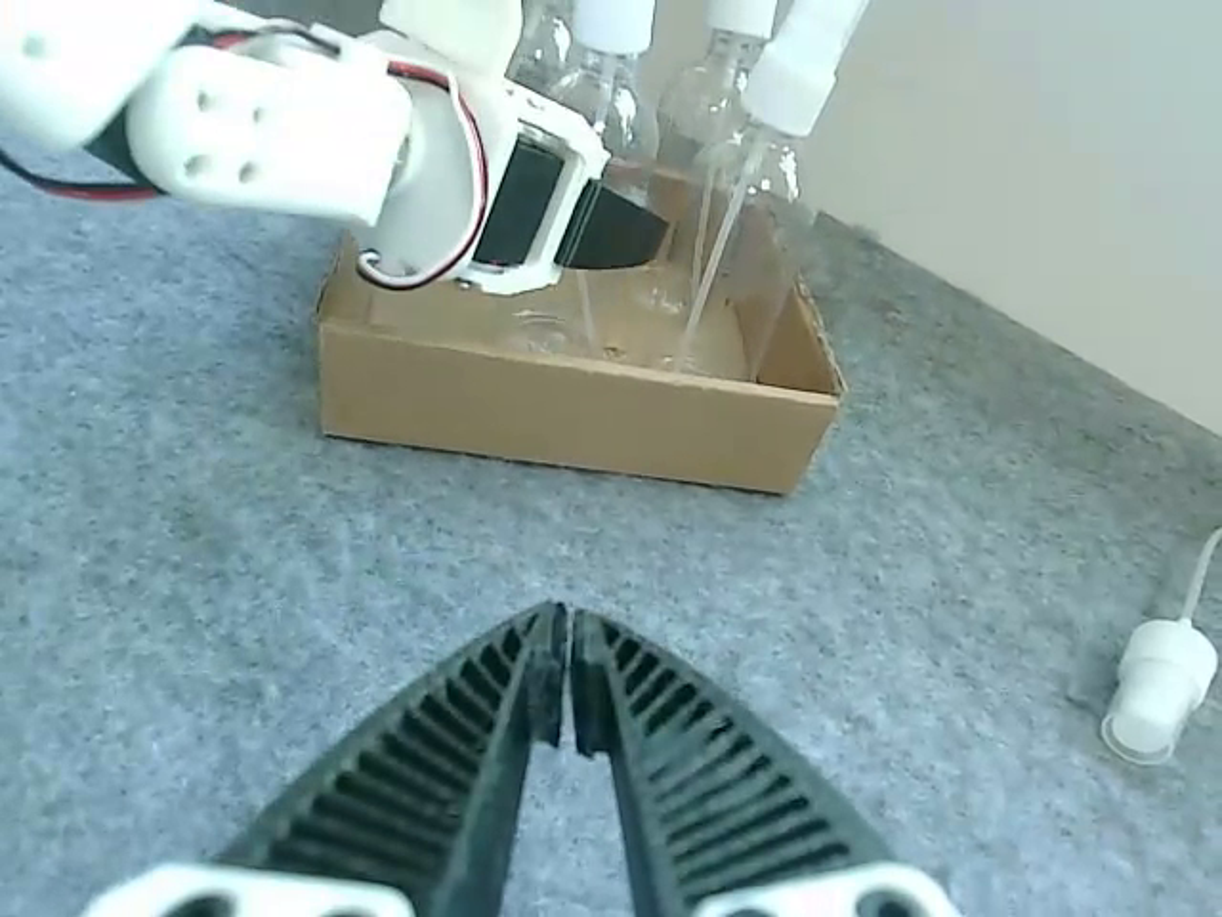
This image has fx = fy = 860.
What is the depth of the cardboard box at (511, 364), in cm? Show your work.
Physical size ≈ 15.0 cm
Endpoints: (319, 347), (838, 395)
Size in the image = √((838 - 319)² + (395 - 347)²) = 521 px
Distance = focal length × physical size / size in the image = 860 × 15.0 / 521 = 24.8 cm
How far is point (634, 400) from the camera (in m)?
0.251
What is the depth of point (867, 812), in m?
0.207
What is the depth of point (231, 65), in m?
0.143
